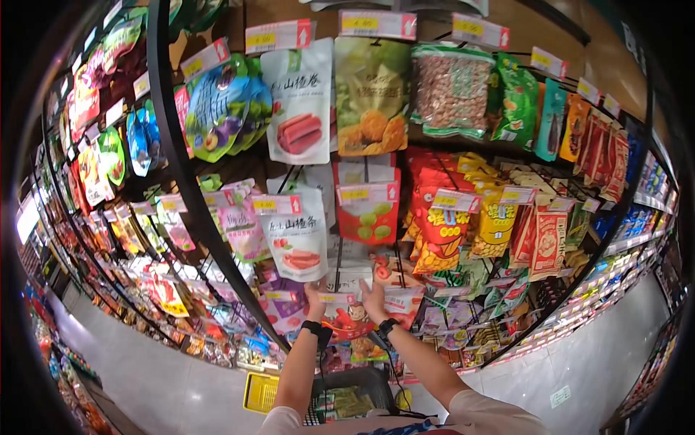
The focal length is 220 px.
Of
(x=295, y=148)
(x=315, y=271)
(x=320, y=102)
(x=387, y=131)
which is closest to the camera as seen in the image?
(x=320, y=102)

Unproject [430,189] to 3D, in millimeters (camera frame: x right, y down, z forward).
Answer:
(151, -78, 433)

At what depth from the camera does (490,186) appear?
422mm

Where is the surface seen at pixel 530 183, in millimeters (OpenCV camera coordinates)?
(491, -126, 479)

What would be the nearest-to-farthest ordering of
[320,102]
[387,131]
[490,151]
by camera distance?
[320,102], [387,131], [490,151]

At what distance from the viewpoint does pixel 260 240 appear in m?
0.498

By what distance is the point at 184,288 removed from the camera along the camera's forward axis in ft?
2.525

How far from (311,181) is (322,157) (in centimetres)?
20.4

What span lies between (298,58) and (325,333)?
2.082 feet

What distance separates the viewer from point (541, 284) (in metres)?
0.810

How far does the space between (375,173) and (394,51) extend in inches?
11.07

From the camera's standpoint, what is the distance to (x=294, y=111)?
0.327m

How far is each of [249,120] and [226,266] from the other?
0.322 meters

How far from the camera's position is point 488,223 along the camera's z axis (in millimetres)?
437

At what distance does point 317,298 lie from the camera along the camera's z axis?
1.913 ft

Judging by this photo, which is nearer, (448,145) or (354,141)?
(354,141)

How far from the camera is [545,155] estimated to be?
0.376m

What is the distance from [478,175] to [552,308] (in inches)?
34.29

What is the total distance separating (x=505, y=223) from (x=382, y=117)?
36.0cm

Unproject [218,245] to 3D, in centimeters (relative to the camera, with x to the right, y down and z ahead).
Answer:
(-29.8, 3.8, 41.3)

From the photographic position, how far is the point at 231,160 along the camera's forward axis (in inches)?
22.60

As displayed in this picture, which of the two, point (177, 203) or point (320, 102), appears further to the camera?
point (177, 203)
